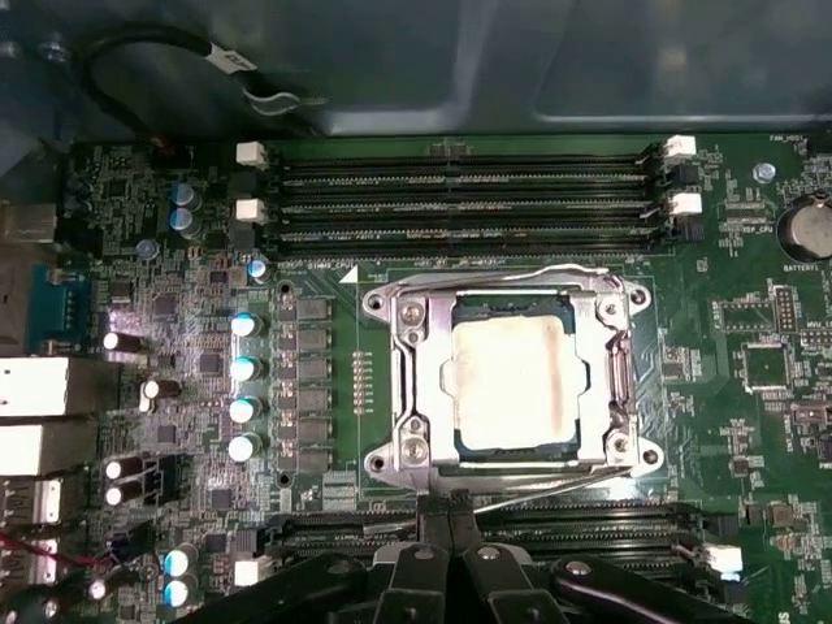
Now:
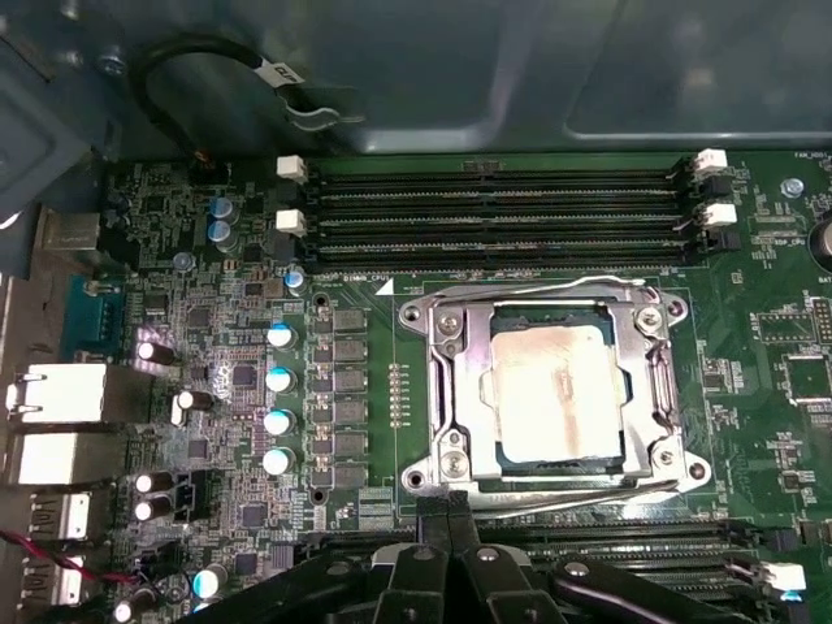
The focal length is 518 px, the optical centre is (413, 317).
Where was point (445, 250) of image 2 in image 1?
[409, 237]
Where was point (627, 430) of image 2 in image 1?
[583, 419]
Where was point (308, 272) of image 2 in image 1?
[272, 259]
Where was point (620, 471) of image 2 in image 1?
[575, 457]
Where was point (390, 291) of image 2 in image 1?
[354, 279]
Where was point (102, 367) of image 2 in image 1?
[64, 361]
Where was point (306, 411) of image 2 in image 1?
[271, 398]
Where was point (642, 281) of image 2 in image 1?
[606, 269]
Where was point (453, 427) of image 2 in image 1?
[413, 414]
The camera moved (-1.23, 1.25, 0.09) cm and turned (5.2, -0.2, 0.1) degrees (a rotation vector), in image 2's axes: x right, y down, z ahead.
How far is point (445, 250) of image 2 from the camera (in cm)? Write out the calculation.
Match in image 1: (409, 237)
Lens distortion: small
Corrected for the turn = (409, 237) rotated by (-5.2, 0.2, -0.1) degrees = (411, 285)
Shift in y = 285 − 250 = 35 px
Pixels from centre = 285 − 317 = -32 px
Depth = (focal length × move down − pixels from centre × move ahead) / shift = (518 × 1.25 − (-32) × 0.09) / 35 = (647.5 − (-2.88)) / 35 = 650.38 / 35 = 18.6 cm
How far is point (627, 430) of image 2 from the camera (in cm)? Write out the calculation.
Match in image 1: (583, 419)
Lens distortion: small
Corrected for the turn = (583, 419) rotated by (-5.2, 0.2, -0.1) degrees = (589, 469)
Shift in y = 469 − 430 = 39 px
Pixels from centre = 469 − 317 = 152 px
Depth = (focal length × move down − pixels from centre × move ahead) / shift = (518 × 1.25 − 152 × 0.09) / 39 = (647.5 − 13.68) / 39 = 633.82 / 39 = 16.3 cm
